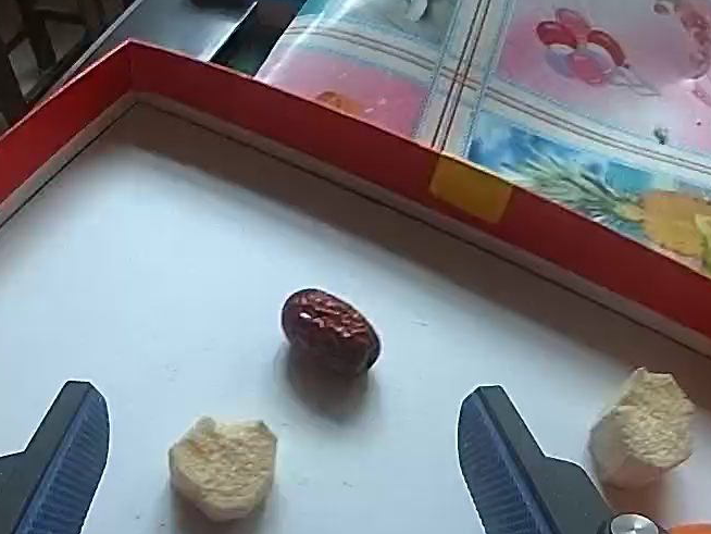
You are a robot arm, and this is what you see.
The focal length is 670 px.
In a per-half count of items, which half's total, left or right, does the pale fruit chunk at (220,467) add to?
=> left
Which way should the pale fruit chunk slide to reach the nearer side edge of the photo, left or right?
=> left
